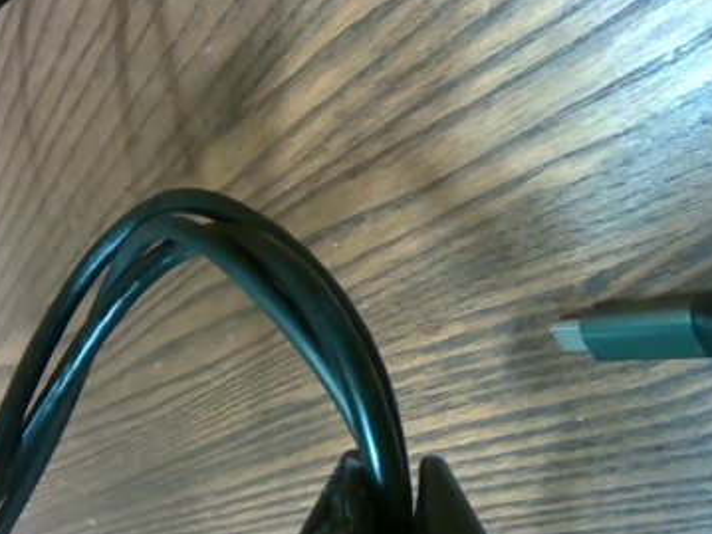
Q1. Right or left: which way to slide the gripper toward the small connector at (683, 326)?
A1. right

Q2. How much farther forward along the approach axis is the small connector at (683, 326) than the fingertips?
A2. ~2.2 cm

